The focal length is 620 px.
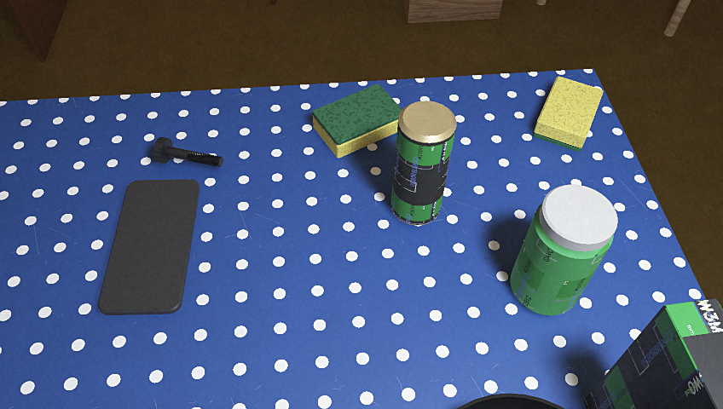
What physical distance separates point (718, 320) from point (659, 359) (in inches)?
1.77

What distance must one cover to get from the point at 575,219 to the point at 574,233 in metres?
0.014

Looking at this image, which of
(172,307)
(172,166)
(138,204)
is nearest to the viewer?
(172,307)

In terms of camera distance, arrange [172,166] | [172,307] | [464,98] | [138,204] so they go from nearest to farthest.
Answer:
[172,307] → [138,204] → [172,166] → [464,98]

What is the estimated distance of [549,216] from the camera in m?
0.510

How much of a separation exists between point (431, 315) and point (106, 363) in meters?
0.300

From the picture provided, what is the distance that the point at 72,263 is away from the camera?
0.622 metres

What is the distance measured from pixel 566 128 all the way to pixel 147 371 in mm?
507

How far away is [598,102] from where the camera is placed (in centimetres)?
73.5

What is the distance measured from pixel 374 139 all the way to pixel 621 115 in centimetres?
113.0

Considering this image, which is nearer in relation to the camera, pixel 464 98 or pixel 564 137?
pixel 564 137

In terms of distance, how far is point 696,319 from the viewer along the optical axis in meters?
0.398

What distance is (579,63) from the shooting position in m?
1.747

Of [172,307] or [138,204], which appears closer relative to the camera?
[172,307]

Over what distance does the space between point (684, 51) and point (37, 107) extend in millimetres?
1699

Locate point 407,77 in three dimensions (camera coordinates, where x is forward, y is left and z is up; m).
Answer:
(1.702, -0.124, 0.347)

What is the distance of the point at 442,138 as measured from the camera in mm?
553

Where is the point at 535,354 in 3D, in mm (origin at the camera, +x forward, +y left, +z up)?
(570, -158, -137)

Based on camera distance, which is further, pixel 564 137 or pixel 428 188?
pixel 564 137

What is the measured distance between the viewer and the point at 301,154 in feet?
2.344

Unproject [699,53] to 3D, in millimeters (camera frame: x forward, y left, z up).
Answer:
(1782, -964, 431)

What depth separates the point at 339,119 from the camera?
0.710 m

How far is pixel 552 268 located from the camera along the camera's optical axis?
530mm
